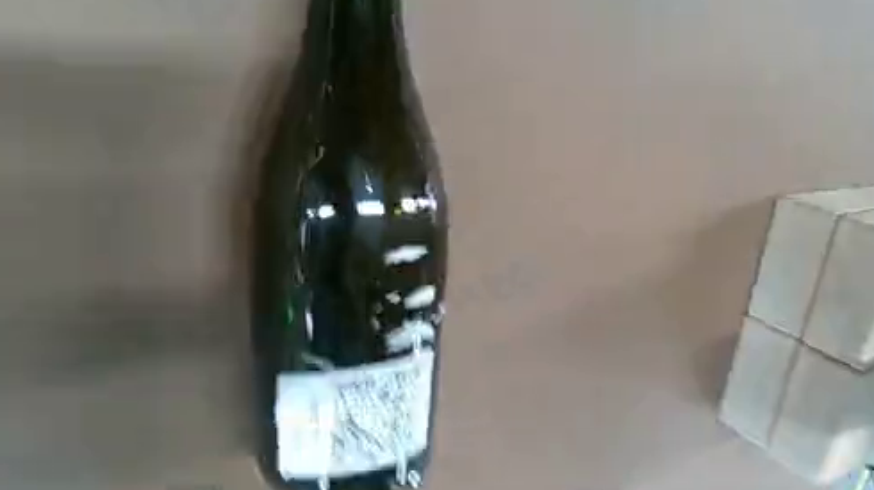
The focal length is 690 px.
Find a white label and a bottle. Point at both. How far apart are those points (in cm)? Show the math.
White label: at (350, 419), depth ≈ 28.2 cm
Bottle: at (350, 214), depth ≈ 26.1 cm
Difference across the image ≈ 8.2 cm
Depth difference = 28.2 − 26.1 = 2.1 cm
Distance = √(difference across the image² + depth difference²) = √(8.2² + 2.1²) = 8.5 cm
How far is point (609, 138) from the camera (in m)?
0.41
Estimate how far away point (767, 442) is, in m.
0.55
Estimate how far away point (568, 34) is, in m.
0.36
